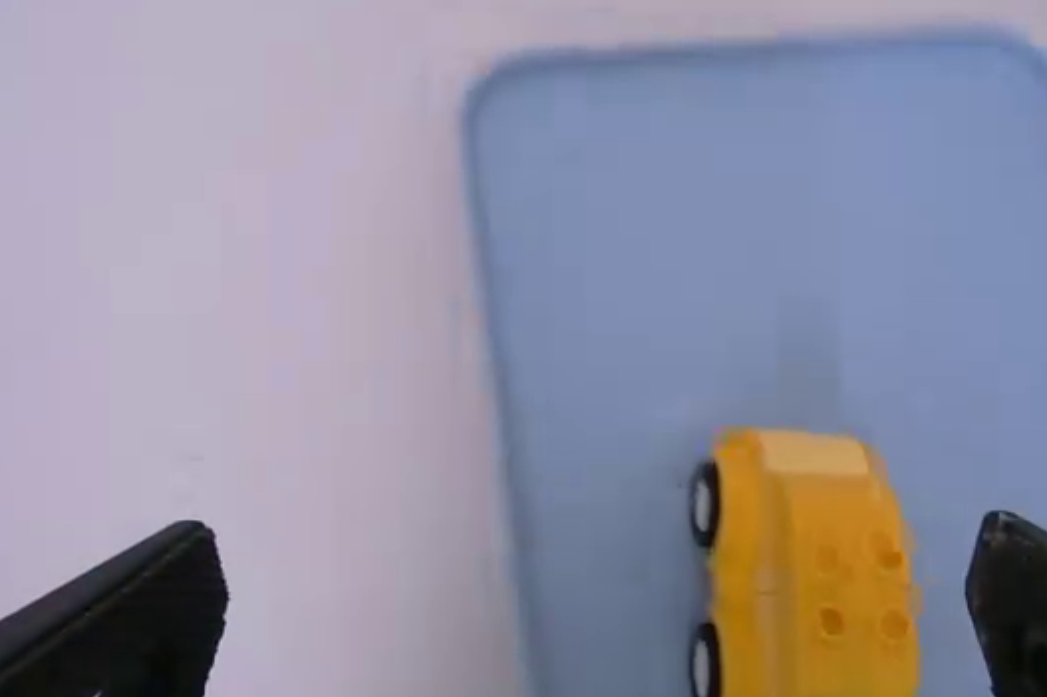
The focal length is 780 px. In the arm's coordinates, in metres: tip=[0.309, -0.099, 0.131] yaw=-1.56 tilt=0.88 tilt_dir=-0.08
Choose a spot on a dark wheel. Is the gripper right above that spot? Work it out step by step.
Dark wheel: pixel (702, 654)
Going straight down, the gripper lands at: (539, 599)
Offset right in the picture ≈ 0.050 m
Offset up in the picture ≈ -0.017 m
Picture right, in the arm's axes = (cos(yaw), sin(yaw)) = (cos(-1.56), sin(-1.56)) = (0.011, -1.000)
Picture up, in the arm's axes = (-sin(yaw), cos(yaw)) = (1.000, 0.011)
Move = offset right * picture right + offset up * picture up = 0.050 * (0.011, -1.000) + (-0.017) * (1.000, 0.011) = (-0.016, -0.050) m
Goal = tip + move = (0.309, -0.099) + (-0.016, -0.050) = (0.293, -0.149) m
Length of the move = sqrt((-0.016)^2 + (-0.050)^2) = 0.052 m
Lined up (within 0.02 m)? 0.052 >= 0.02, so no
